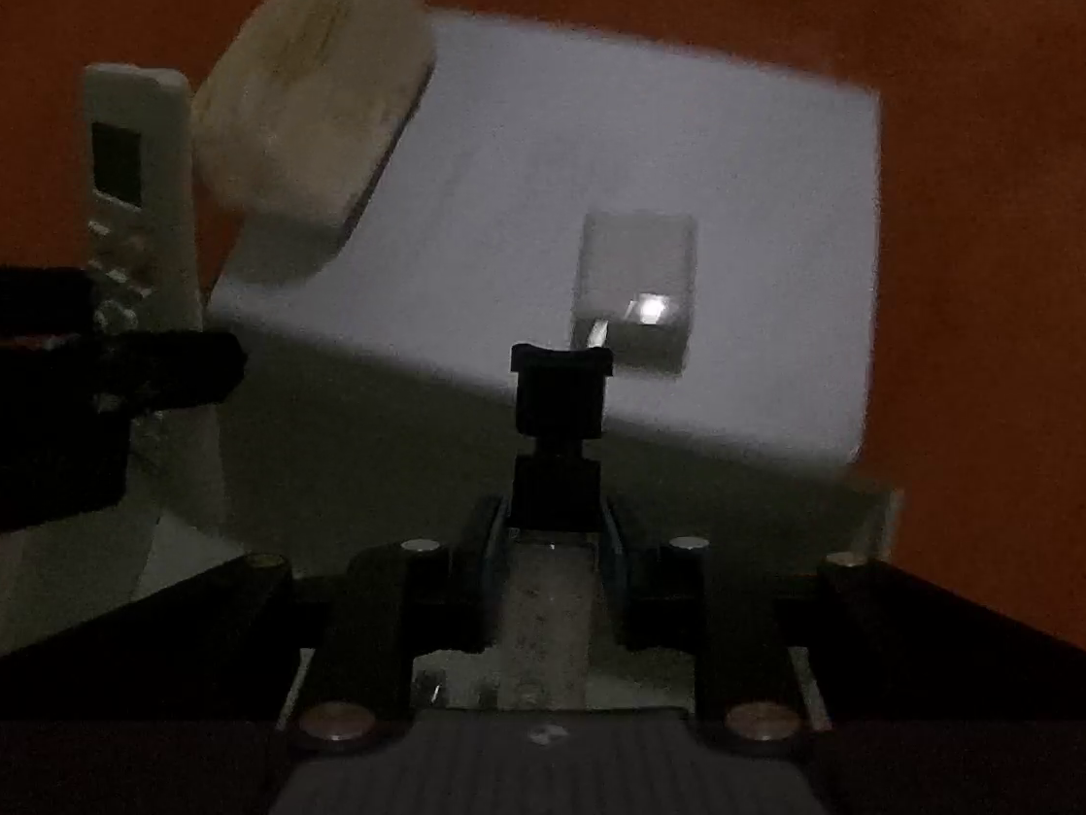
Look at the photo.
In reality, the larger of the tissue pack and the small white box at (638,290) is the tissue pack.
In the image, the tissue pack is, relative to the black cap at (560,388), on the left.
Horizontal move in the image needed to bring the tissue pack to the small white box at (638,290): right.
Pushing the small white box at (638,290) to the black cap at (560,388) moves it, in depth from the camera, closer
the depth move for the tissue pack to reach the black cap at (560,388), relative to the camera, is closer
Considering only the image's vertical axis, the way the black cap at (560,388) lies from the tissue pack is down.
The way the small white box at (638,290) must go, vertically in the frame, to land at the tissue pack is up.
